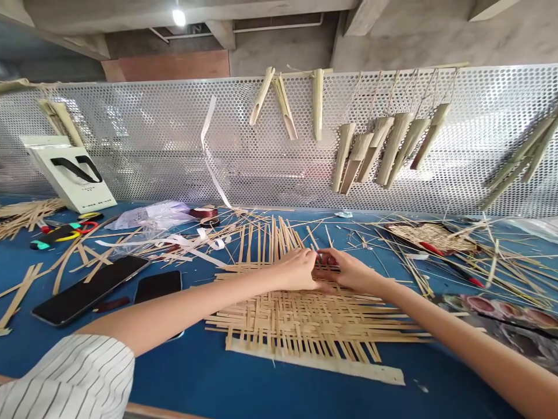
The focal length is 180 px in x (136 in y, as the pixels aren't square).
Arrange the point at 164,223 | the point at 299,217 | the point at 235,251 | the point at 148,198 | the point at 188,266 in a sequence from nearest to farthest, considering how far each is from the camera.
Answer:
the point at 188,266, the point at 235,251, the point at 164,223, the point at 299,217, the point at 148,198

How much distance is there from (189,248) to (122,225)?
27.3cm

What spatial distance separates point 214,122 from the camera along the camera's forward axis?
1.768 ft

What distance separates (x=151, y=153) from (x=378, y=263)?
85.7cm

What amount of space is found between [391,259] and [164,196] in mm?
802

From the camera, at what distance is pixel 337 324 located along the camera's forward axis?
281 mm

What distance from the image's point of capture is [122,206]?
26.74 inches

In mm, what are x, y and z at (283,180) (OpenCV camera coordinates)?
(12, -147, 707)

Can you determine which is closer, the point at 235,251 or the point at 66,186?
the point at 235,251

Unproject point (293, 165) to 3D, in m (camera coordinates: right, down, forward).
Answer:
(0.049, -0.219, 0.691)

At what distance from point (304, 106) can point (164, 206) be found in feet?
1.843

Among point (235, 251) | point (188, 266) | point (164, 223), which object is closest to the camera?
point (188, 266)

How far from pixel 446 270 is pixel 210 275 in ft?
1.608

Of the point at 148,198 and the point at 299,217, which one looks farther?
the point at 148,198

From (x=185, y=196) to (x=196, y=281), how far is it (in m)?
0.492

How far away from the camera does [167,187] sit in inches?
27.21

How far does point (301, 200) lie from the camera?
0.717 m

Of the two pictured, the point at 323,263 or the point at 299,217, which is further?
the point at 299,217

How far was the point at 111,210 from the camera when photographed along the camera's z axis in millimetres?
656

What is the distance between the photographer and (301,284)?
30.1 centimetres

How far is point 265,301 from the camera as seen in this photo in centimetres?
30.7

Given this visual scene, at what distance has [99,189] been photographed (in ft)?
1.969

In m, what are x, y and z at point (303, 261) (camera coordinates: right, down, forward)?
(0.043, 0.125, 0.340)
